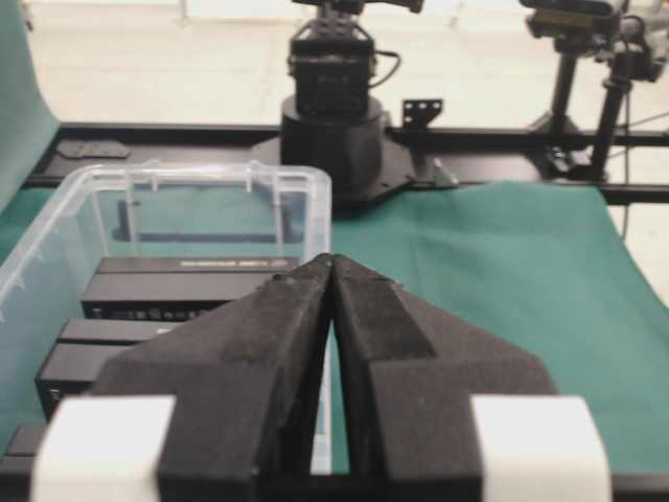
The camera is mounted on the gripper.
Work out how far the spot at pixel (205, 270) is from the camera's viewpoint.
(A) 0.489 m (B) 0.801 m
A
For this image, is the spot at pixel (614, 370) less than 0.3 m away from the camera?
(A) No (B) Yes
A
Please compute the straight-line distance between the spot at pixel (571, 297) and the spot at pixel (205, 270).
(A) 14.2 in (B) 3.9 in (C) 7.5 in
A
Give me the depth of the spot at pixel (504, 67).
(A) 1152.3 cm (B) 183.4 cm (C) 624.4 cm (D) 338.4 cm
D
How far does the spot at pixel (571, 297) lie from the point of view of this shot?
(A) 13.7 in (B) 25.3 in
B
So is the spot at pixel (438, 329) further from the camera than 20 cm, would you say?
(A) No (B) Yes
A
